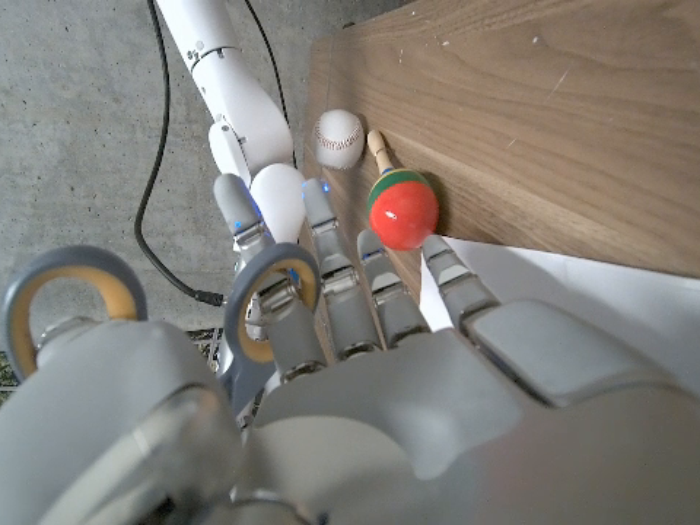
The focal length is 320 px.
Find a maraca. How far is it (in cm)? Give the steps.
Pixel: (401, 197)
Edge pixels: (371, 190), (430, 190)
Apparent size = 430 - 371 = 59 px
Real size ≈ 4.6 cm
Distance from the camera = focal length · real size / apparent size = 320 · 4.6 / 59 = 24.9 cm
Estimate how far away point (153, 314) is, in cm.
100.1
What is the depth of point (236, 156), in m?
0.357
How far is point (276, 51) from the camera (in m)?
0.747
